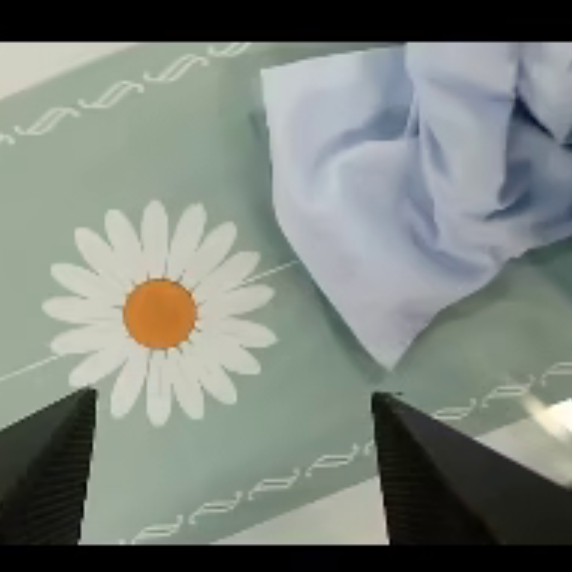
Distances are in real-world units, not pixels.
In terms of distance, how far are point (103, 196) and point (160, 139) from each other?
0.135ft

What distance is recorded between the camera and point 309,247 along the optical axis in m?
0.380

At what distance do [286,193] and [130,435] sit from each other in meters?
0.153

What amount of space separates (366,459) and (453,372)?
67 mm

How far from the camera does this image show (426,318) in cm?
39.3

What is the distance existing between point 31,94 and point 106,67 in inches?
1.56

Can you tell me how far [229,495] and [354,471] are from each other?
0.232 ft

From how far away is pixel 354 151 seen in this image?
0.379 m

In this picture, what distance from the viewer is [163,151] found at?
0.366 m

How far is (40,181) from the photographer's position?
36.0cm

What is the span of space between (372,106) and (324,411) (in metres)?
0.164

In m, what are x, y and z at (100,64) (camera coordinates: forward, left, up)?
(0.358, 0.093, 0.111)

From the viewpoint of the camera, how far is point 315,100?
37.3 cm

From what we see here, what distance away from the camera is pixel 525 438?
409mm

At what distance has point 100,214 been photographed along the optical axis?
365mm

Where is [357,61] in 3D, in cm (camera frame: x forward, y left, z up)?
(37.4, -3.7, 11.5)

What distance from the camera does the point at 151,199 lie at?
0.368 meters

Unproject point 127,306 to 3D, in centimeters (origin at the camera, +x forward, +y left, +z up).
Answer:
(37.2, 8.3, -1.1)
